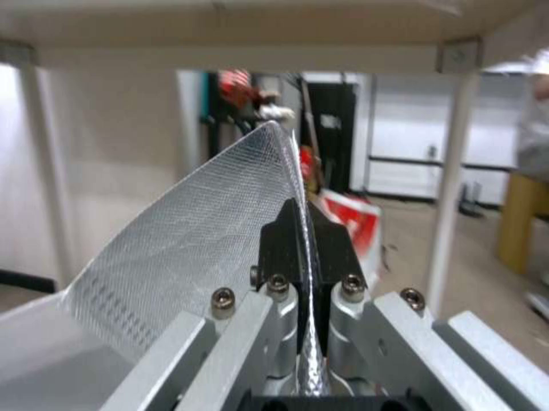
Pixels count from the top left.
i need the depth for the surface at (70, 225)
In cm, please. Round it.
109 centimeters
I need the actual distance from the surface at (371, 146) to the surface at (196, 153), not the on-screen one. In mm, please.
2153 millimeters
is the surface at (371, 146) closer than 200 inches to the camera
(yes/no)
Yes
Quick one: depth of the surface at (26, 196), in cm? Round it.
111 centimeters
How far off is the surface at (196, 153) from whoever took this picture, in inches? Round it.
43 inches
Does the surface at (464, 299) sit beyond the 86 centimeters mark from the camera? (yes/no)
Yes
